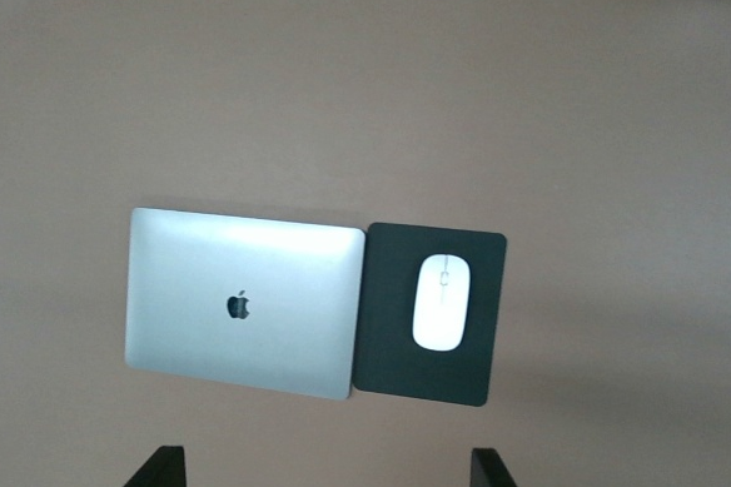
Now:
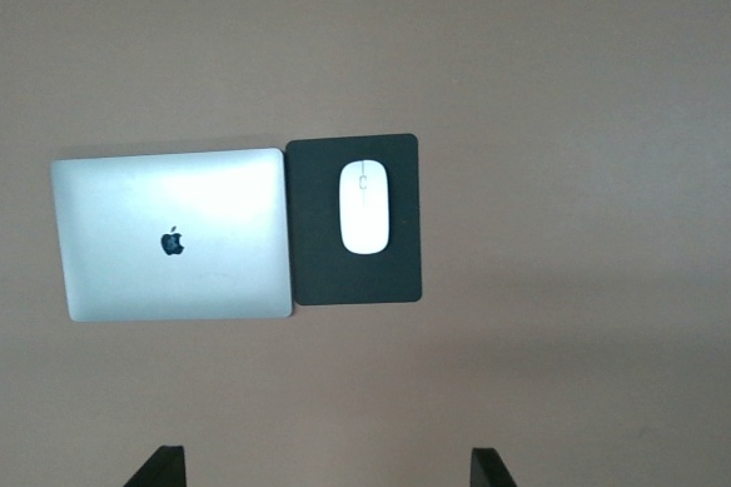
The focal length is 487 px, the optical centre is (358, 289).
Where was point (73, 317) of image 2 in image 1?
[127, 362]
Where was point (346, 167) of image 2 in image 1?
[428, 259]
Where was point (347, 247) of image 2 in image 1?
[416, 340]
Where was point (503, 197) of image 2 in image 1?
[590, 314]
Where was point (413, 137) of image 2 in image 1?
[503, 237]
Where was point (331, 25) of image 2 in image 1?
[434, 113]
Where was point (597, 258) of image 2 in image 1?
[685, 395]
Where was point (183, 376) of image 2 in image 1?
[226, 440]
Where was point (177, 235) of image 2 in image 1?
[244, 300]
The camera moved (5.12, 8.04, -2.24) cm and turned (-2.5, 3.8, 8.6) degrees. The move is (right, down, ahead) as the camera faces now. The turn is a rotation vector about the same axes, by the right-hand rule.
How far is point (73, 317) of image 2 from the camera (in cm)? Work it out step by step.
In image 1: (127, 362)
Lens distortion: small
With the camera's turn undone = (127, 362) rotated by (2.5, -3.8, -8.6) degrees = (101, 380)
Parallax in y = 380 - 317 = 63 px
Pixels from centre = 380 - 289 = 91 px
Depth = (focal length · move down - pixels from centre · move ahead) / parallax = (487 · 8.04 - 91 · (-2.24)) / 63 = (3915.48 - (-203.84)) / 63 = 4119.32 / 63 = 65.4 cm
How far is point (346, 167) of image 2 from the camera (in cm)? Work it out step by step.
In image 1: (428, 259)
Lens distortion: small
With the camera's turn undone = (428, 259) rotated by (2.5, -3.8, -8.6) degrees = (389, 230)
Parallax in y = 230 - 167 = 63 px
Pixels from centre = 230 - 289 = -59 px
Depth = (focal length · move down - pixels from centre · move ahead) / parallax = (487 · 8.04 - (-59) · (-2.24)) / 63 = (3915.48 - 132.16) / 63 = 3783.32 / 63 = 60.1 cm
